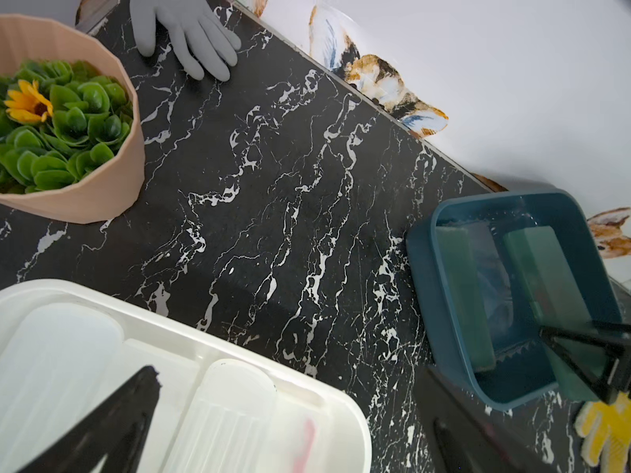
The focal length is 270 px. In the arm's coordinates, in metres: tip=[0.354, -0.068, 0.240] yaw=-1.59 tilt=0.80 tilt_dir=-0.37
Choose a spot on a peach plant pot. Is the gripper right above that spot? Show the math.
Peach plant pot: at (42, 123)
Where the gripper would land: (221, 331)
Error right in the image ≈ -0.143 m
Error up in the image ≈ 0.139 m
Image right, in the arm's axes = (cos(yaw), sin(yaw)) = (cos(-1.59), sin(-1.59)) = (-0.019, -1.000)
Image up, in the arm's axes = (-sin(yaw), cos(yaw)) = (1.000, -0.019)
Move = error right * image right + error up * image up = -0.143 * (-0.019, -1.000) + 0.139 * (1.000, -0.019) = (0.142, 0.140) m
New position = tip + move = (0.354, -0.068) + (0.142, 0.140) = (0.496, 0.072) m
Length of the move = sqrt(0.142^2 + 0.140^2) = 0.199 m
Lined up (within 0.02 m)? 0.199 >= 0.02, so no
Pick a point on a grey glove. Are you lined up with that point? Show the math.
Grey glove: at (189, 36)
Where the gripper would land: (221, 331)
Error right in the image ≈ -0.067 m
Error up in the image ≈ 0.353 m
Image right, in the arm's axes = (cos(yaw), sin(yaw)) = (cos(-1.59), sin(-1.59)) = (-0.019, -1.000)
Image up, in the arm's axes = (-sin(yaw), cos(yaw)) = (1.000, -0.019)
Move = error right * image right + error up * image up = -0.067 * (-0.019, -1.000) + 0.353 * (1.000, -0.019) = (0.354, 0.060) m
New position = tip + move = (0.354, -0.068) + (0.354, 0.060) = (0.708, -0.008) m
Length of the move = sqrt(0.354^2 + 0.060^2) = 0.359 m
Lined up (within 0.02 m)? 0.359 >= 0.02, so no
